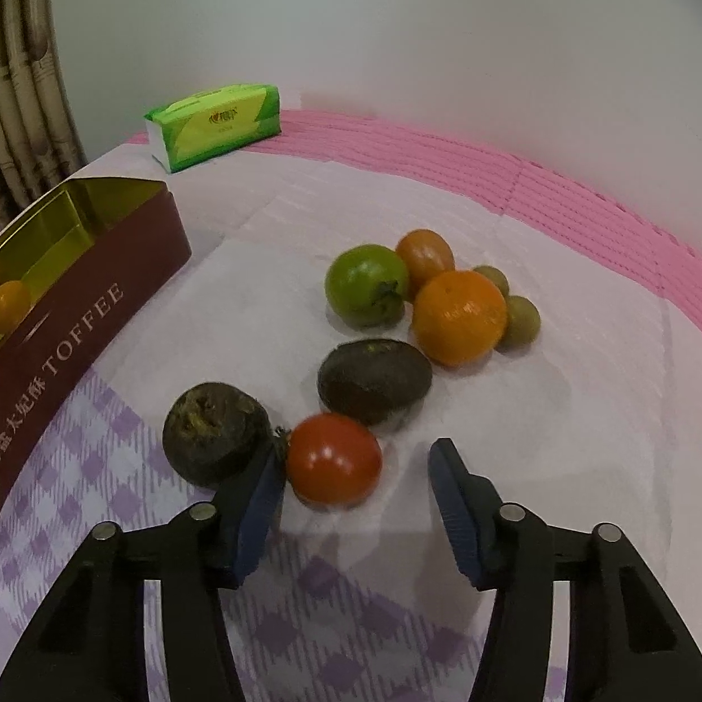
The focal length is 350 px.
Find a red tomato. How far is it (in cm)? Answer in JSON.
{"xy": [335, 458], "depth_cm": 10.0}
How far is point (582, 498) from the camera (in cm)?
11.1
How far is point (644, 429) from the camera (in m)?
0.127
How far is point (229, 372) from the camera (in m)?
0.144
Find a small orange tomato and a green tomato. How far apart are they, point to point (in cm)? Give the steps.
Small orange tomato: at (425, 255), depth ≈ 15.2 cm
Green tomato: at (366, 286), depth ≈ 13.9 cm
Difference in the image plane ≈ 3.3 cm
Depth difference = 15.2 - 13.9 = 1.3 cm
Total distance = √(difference in the image plane² + depth difference²) = √(3.3² + 1.3²) = 3.5 cm
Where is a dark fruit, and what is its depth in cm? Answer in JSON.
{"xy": [214, 433], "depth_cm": 10.3}
